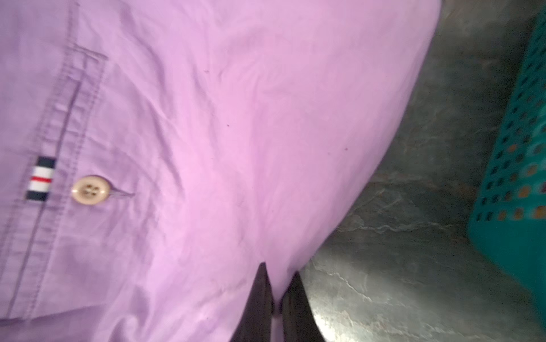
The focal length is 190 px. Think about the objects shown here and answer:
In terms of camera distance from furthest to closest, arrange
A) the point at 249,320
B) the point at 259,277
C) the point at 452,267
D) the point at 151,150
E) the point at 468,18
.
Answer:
the point at 468,18 → the point at 452,267 → the point at 151,150 → the point at 259,277 → the point at 249,320

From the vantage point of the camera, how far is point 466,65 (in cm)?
15.4

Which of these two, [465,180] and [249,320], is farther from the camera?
[465,180]

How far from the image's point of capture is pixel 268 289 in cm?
7.4

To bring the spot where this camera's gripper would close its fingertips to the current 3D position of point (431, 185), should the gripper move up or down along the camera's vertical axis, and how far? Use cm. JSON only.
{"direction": "up", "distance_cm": 3.9}

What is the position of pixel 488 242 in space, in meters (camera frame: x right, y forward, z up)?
(0.140, 0.123, -0.044)

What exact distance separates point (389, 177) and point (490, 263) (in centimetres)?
8.2

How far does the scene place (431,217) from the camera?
14.6cm

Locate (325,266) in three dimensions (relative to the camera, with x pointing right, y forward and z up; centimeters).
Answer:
(4.4, 15.8, -7.5)

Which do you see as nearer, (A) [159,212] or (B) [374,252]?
(A) [159,212]

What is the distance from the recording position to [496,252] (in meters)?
0.118

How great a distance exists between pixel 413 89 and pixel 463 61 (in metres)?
0.042

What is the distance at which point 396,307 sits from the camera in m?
0.142

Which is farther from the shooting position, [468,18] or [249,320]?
[468,18]

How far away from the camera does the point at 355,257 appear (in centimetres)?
15.4

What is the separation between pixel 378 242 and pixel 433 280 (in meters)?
0.042

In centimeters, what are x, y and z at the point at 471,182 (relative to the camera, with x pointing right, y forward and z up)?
(14.9, 14.2, -0.9)

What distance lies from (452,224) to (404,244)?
0.036 meters

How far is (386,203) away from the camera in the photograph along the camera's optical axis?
0.507 feet

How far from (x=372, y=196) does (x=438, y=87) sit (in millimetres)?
99

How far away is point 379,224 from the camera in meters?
0.154

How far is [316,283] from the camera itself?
158 mm

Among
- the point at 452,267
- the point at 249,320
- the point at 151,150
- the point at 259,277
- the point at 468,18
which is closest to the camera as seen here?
the point at 249,320

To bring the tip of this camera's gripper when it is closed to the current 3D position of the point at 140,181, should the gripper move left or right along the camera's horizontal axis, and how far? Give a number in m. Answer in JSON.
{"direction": "left", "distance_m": 0.084}

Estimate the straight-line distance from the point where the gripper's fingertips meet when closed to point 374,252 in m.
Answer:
0.096

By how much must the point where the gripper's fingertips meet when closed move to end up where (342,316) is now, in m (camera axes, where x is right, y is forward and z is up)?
(0.050, 0.055, -0.056)

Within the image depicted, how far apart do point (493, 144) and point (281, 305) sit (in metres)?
0.187
